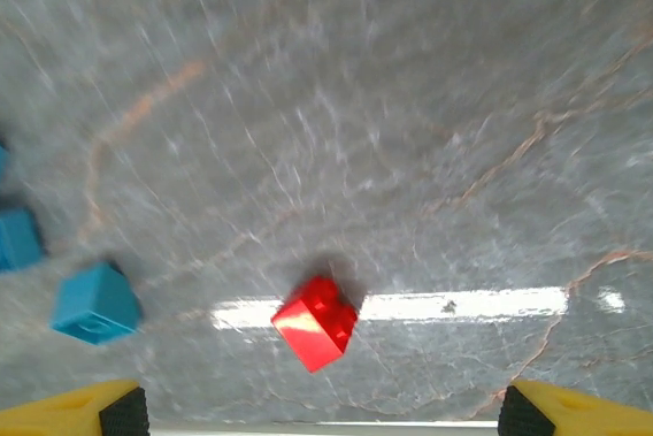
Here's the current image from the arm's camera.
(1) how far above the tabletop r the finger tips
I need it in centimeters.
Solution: I'd estimate 13 centimeters.
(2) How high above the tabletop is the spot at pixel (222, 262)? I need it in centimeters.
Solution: It's 0 centimeters up.
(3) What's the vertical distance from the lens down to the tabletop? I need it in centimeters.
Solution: It's 21 centimeters up.
